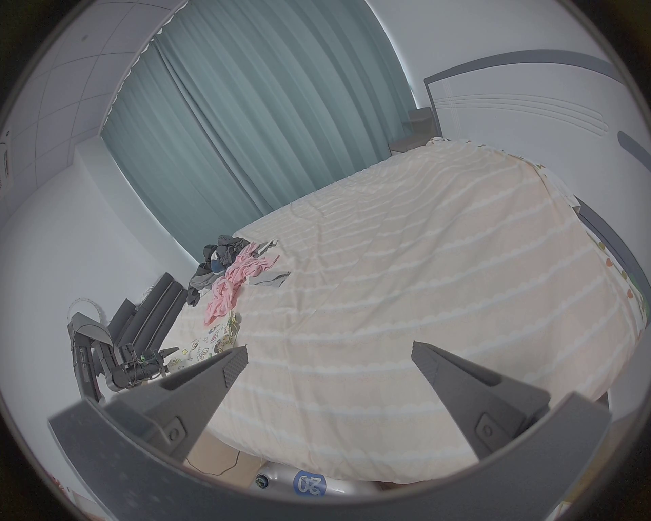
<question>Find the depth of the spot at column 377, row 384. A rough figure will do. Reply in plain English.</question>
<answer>In this image, the depth of the spot at column 377, row 384 is roughly 26 centimeters.</answer>
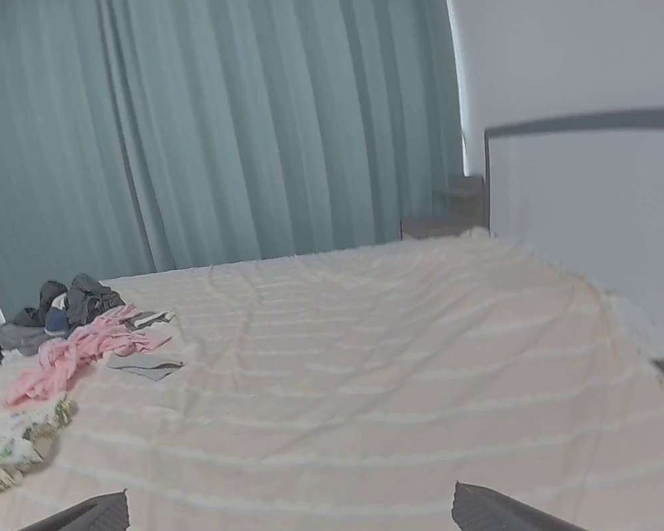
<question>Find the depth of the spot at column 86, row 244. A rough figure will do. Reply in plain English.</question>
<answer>In this image, the depth of the spot at column 86, row 244 is roughly 183 centimeters.</answer>
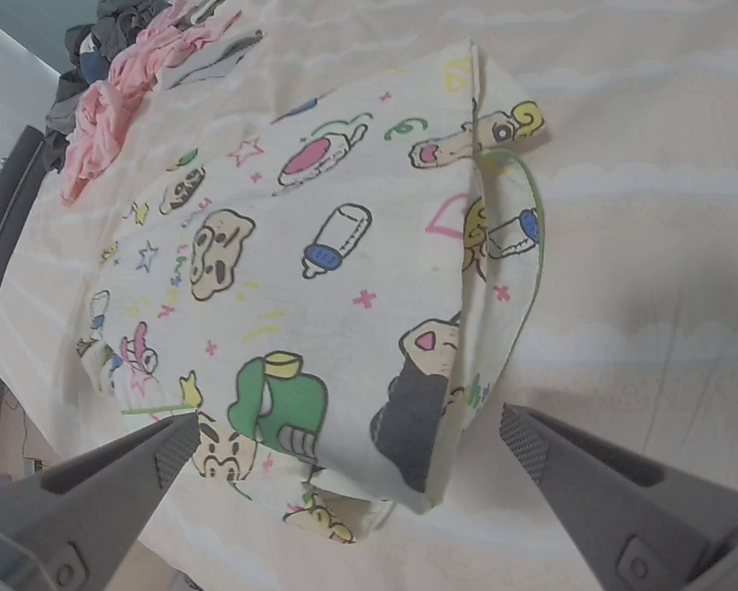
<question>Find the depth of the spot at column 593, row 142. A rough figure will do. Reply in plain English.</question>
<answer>In this image, the depth of the spot at column 593, row 142 is roughly 14 centimeters.</answer>
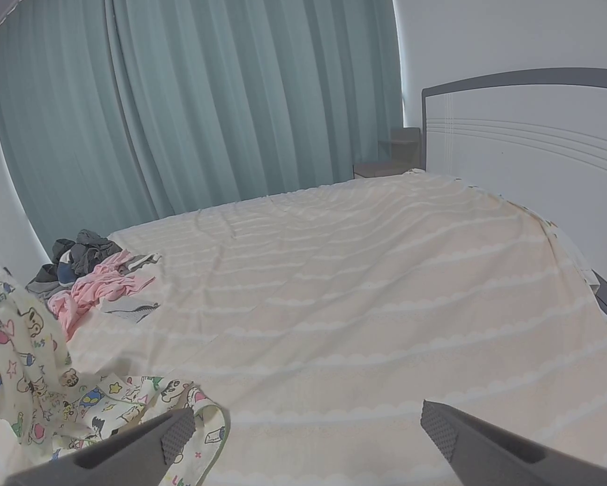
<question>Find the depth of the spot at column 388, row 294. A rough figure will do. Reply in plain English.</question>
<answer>In this image, the depth of the spot at column 388, row 294 is roughly 39 centimeters.</answer>
